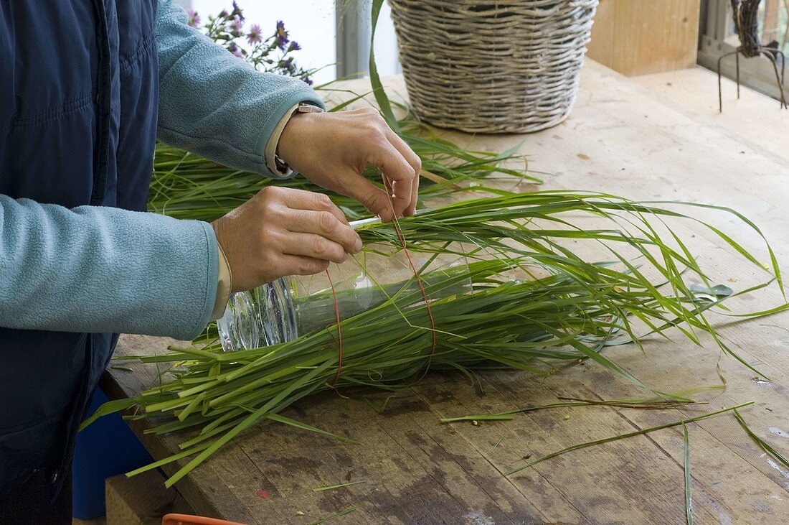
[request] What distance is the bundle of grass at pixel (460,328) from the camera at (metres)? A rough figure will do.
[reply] The bundle of grass at pixel (460,328) sits 1.09m from the camera.
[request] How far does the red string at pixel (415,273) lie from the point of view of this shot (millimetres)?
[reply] The range from the camera to the red string at pixel (415,273) is 1080mm.
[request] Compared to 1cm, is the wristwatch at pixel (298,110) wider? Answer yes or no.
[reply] Yes
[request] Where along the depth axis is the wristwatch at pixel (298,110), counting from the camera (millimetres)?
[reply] Seen from the camera, the wristwatch at pixel (298,110) lies at a depth of 1114mm.
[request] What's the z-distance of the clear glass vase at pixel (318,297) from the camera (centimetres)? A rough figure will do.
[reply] From the viewpoint of this photo, the clear glass vase at pixel (318,297) is 108cm away.
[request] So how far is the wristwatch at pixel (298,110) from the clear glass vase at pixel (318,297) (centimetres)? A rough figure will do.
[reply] The actual distance between the wristwatch at pixel (298,110) and the clear glass vase at pixel (318,297) is close to 16cm.
